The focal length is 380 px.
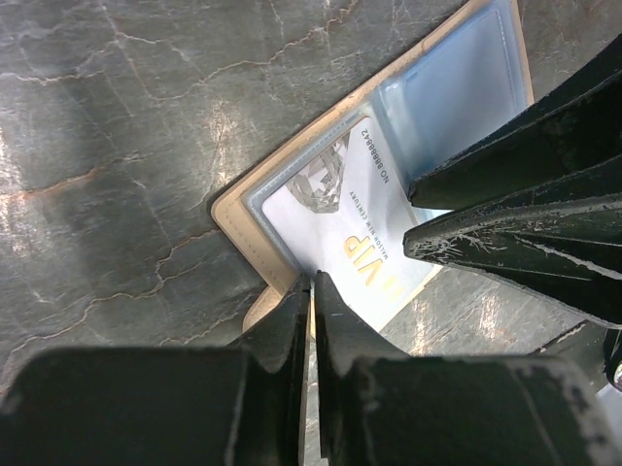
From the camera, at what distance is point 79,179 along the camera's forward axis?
10.6 centimetres

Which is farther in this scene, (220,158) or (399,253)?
(399,253)

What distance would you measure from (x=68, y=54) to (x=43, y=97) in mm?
13

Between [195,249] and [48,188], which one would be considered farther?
[195,249]

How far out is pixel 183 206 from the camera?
12.3 cm

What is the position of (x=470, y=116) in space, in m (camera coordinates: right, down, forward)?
(0.072, -0.055, 0.176)

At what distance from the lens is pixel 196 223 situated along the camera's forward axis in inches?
5.02

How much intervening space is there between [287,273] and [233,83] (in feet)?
0.233

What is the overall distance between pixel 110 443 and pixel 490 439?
3.0 cm

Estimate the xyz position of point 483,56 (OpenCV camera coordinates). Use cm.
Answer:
(7.5, -8.0, 17.0)

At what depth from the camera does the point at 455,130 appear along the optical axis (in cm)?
17.3

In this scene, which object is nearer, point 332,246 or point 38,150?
point 38,150

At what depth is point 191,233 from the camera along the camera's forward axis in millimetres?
128

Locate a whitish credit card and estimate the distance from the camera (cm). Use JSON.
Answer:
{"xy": [362, 216], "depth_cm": 15.8}

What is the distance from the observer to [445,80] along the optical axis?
162 millimetres

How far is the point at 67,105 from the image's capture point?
0.100m

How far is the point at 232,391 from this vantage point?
0.114ft

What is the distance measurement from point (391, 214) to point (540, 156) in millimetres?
60
